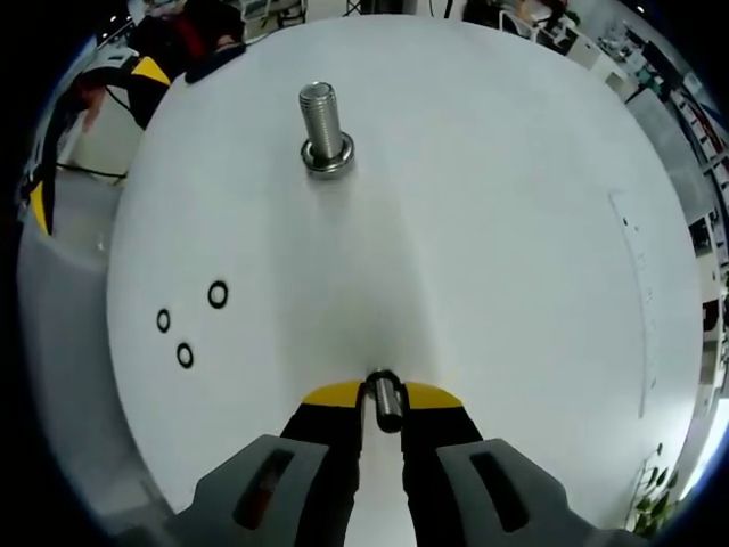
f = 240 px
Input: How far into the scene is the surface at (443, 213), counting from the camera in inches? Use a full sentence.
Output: Seen from the camera, the surface at (443, 213) lies at a depth of 5.9 inches.
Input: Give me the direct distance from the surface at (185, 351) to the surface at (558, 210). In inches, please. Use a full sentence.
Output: The surface at (185, 351) and the surface at (558, 210) sit about 12.3 inches from each other.
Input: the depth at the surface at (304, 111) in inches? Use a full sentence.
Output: The surface at (304, 111) sits 4.0 inches from the camera.
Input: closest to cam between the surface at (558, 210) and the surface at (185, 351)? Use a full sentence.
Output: The surface at (558, 210) and the surface at (185, 351) differ in depth, and the closer of them is the surface at (185, 351).
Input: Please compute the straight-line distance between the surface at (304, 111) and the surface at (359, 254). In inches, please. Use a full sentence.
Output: The 3D distance between the surface at (304, 111) and the surface at (359, 254) comes to 3.5 inches.
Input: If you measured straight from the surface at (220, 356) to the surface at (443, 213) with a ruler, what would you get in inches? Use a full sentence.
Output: The actual distance between the surface at (220, 356) and the surface at (443, 213) is close to 6.9 inches.
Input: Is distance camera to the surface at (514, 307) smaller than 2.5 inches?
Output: No.
